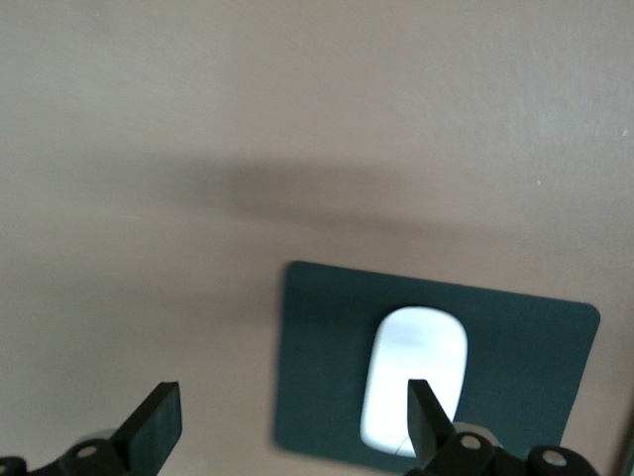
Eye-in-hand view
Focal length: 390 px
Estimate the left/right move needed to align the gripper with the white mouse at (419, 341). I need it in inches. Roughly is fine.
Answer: 3 right
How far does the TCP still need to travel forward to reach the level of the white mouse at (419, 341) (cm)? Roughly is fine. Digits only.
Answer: 9
